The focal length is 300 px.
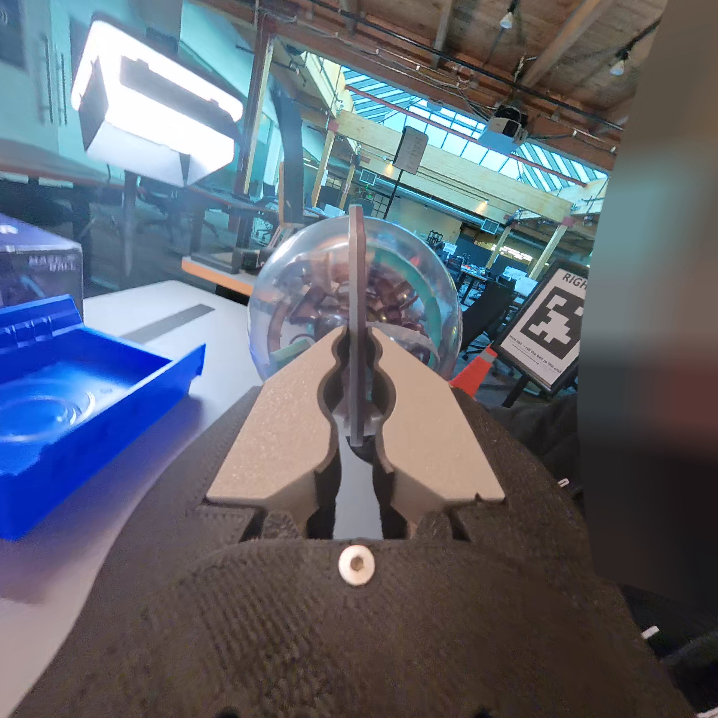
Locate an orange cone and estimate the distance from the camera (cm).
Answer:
[476, 369], 248.6 cm

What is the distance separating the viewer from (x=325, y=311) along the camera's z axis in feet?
0.505

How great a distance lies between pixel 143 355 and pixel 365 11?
232.19 inches

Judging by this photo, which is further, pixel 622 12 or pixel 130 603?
pixel 622 12

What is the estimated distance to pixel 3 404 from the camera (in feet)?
1.219

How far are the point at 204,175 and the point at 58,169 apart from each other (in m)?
1.649

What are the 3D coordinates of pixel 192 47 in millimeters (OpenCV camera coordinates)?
(-2614, -4895, 4737)

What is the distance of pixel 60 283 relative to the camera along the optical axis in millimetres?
461

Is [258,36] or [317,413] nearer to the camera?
[317,413]

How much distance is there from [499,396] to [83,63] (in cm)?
333.4

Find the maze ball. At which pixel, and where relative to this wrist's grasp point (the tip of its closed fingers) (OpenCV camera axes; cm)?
(310, 295), offset (-2.5, -1.8, 0.2)

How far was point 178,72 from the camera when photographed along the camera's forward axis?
470 mm

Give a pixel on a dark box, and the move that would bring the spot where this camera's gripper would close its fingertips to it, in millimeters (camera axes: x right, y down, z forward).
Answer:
[39, 264], offset (-453, -119, 274)

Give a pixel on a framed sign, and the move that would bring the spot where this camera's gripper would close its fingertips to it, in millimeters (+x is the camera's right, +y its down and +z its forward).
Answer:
(544,330), offset (516, -65, 686)

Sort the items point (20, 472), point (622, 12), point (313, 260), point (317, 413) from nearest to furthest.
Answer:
point (317, 413) → point (313, 260) → point (20, 472) → point (622, 12)

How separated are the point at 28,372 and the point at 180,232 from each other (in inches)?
170.22

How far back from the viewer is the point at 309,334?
157mm

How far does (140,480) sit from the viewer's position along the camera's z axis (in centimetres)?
35.5

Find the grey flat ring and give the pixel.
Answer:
(355, 279)

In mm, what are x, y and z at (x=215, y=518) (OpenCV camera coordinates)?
(-29, 32, 60)

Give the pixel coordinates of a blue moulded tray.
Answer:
(97, 408)

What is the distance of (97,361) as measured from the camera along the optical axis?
1.628 feet

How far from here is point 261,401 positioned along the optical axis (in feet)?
0.294
